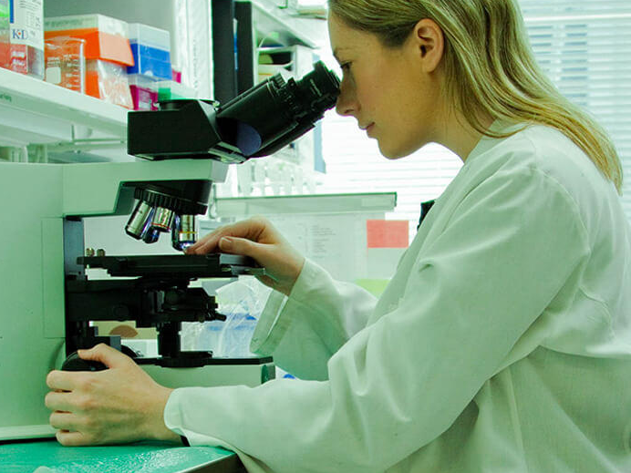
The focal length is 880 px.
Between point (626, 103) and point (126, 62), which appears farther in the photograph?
point (626, 103)

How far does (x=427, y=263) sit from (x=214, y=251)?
1.51 feet

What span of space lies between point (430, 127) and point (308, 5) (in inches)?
59.7

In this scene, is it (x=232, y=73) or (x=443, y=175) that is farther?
(x=443, y=175)

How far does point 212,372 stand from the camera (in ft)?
3.60

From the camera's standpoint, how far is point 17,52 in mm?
1331

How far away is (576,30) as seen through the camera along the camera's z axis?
9.88ft

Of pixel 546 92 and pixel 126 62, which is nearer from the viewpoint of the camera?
pixel 546 92

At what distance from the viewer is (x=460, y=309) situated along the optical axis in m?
0.89

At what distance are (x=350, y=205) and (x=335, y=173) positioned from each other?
984mm

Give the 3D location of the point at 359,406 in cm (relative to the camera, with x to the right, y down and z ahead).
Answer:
(4, 17, 89)

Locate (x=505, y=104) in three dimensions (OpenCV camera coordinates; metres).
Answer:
(0.24, -0.17, 1.10)

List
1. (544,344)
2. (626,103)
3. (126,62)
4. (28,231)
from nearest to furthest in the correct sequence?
(544,344), (28,231), (126,62), (626,103)

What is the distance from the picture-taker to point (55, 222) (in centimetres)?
113

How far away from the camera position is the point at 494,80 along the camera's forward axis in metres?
1.11

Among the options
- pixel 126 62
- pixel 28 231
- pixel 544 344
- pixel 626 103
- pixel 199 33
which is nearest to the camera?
pixel 544 344

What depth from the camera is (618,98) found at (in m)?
2.98

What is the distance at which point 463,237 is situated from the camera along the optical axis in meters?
0.92

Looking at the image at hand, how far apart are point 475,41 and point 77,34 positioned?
762 millimetres

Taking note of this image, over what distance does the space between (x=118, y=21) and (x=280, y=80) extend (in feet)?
2.15

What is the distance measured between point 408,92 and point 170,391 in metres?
0.49

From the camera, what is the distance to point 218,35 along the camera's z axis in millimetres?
2087

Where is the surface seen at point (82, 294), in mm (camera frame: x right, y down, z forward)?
(-291, 73, 1121)
